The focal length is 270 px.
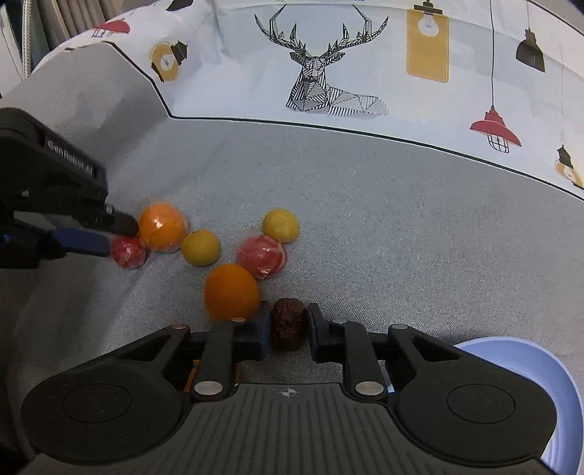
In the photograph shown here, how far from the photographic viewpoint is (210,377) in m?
0.06

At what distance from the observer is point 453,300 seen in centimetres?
16.6

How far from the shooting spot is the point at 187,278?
19.4 cm

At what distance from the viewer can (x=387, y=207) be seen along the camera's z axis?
0.709 ft

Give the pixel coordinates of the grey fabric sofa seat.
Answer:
(383, 227)

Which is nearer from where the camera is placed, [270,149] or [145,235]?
[145,235]

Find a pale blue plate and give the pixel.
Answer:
(540,369)

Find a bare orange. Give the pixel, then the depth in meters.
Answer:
[230,291], 0.158 meters

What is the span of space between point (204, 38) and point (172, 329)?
0.44 meters

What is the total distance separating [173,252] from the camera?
0.21 metres

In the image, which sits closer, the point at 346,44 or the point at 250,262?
the point at 250,262

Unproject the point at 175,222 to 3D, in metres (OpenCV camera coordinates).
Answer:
(-0.088, -0.018, 0.198)

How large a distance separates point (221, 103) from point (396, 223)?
273 millimetres

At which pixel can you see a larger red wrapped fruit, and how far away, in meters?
(261, 255), 0.175 meters

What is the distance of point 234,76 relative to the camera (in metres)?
0.35

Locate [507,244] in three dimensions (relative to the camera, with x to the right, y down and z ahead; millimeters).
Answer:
(189, 0, 183)

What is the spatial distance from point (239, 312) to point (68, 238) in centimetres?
13.6

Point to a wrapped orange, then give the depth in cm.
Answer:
(162,232), 19.0 cm

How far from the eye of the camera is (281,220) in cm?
19.5

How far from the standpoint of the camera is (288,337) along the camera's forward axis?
13.2 cm

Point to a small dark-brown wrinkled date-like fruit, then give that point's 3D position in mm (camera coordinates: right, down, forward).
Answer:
(288, 323), at (-1, 39, 133)

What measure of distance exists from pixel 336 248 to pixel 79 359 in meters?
0.23
